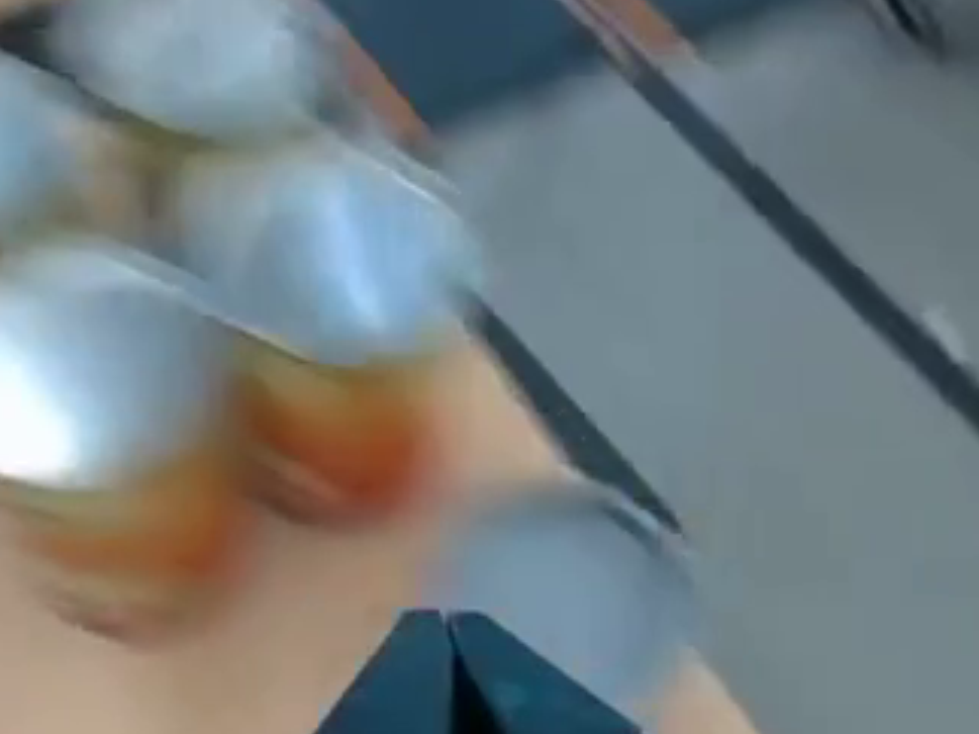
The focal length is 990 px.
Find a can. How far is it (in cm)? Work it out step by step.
Pixel: (74, 380)
Opposite edges: (9, 509), (223, 329)
Span in pixels = √((223 − 9)² + (509 − 329)²) = 280 px
True span ≈ 6.3 cm
Distance = focal length × true span / span in pixels = 990 × 6.3 / 280 = 22.3 cm
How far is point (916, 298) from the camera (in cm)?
155.3
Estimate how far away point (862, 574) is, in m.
1.337
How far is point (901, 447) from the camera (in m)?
1.428
